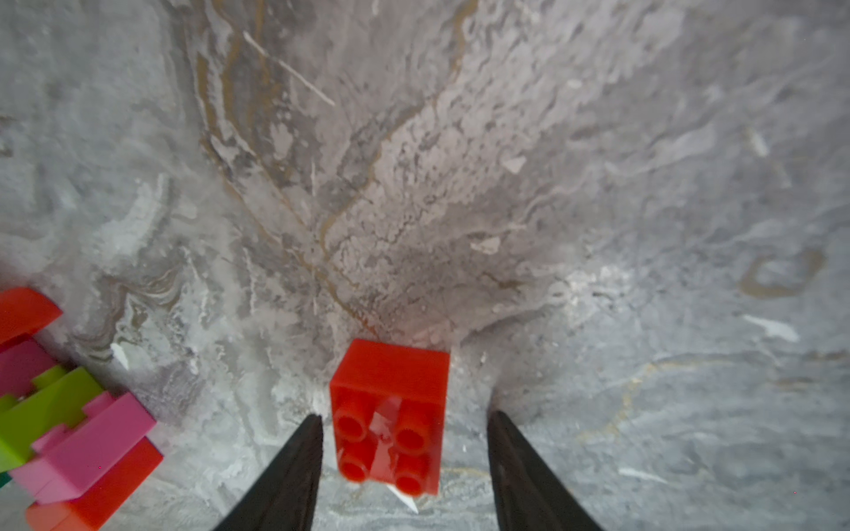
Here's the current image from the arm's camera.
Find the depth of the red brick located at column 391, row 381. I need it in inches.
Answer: 3.3 inches
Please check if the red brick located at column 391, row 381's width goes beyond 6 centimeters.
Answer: No
